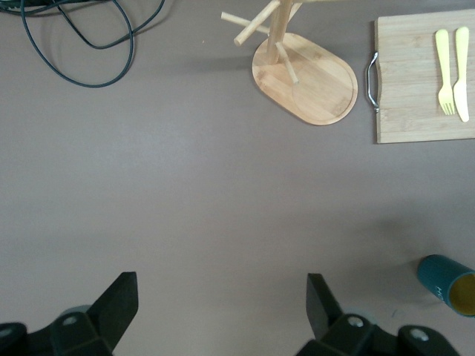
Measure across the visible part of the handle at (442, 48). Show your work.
Real size ≈ 9.8 cm
Endpoints: (441, 29), (444, 83)
Size in the image = sqrt((444 - 441)^2 + (83 - 29)^2) = 54 px
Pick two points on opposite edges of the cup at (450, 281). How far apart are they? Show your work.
Real size ≈ 7.6 cm
Endpoints: (442, 300), (459, 263)
Size in the image = sqrt((459 - 442)^2 + (300 - 263)^2) = 41 px
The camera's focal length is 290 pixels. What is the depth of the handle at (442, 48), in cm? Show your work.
Depth = focal length * real size / size in the image = 290 * 9.8 / 54 = 52.6 cm
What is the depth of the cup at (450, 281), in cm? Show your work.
Depth = focal length * real size / size in the image = 290 * 7.6 / 41 = 53.8 cm
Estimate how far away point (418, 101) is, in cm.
55.0
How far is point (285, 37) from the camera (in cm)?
55.7
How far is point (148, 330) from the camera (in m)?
0.630
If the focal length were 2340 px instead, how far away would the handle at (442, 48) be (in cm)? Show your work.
Depth = focal length * real size / size in the image = 2340 * 9.8 / 54 = 424.7 cm
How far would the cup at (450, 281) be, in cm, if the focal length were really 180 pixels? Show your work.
Depth = focal length * real size / size in the image = 180 * 7.6 / 41 = 33.4 cm
